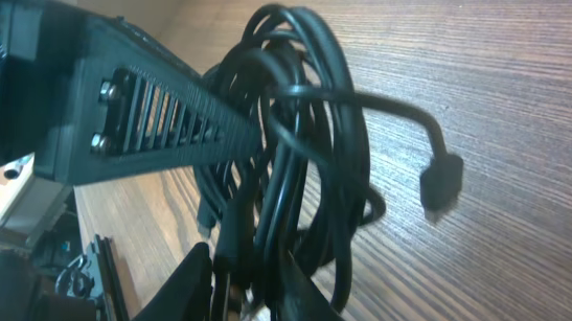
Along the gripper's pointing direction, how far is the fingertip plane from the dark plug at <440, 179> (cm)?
10.3
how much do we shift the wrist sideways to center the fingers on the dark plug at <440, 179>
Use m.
right 0.120
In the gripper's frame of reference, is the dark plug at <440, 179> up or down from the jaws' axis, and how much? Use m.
down 0.038
